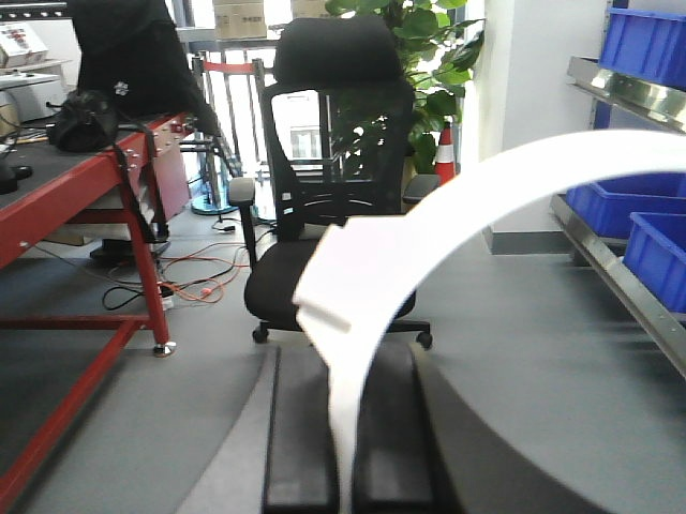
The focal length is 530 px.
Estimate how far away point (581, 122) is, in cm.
206.5
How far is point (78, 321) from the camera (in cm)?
189.9
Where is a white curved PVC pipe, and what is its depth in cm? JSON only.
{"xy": [368, 265], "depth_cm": 9.3}
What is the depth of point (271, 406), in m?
0.09
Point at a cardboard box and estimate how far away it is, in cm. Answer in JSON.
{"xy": [239, 20], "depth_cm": 268.0}
